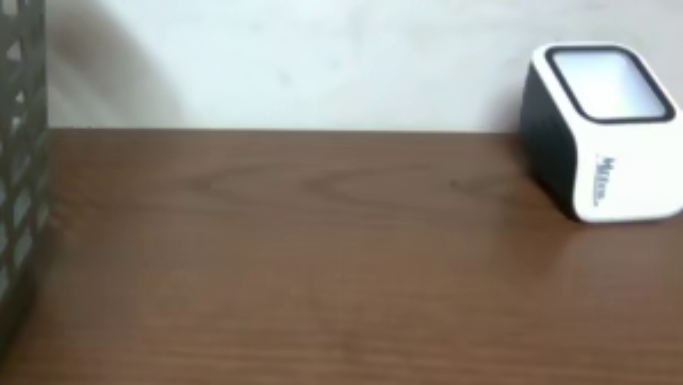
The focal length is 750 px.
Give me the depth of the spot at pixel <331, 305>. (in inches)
16.2 in
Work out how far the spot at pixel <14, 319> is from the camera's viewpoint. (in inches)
14.7 in
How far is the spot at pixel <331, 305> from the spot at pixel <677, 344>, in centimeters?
18.4 cm
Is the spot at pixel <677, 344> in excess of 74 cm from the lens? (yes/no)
no
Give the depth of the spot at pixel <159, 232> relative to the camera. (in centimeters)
46.9 cm
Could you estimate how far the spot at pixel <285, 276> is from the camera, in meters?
0.433 m
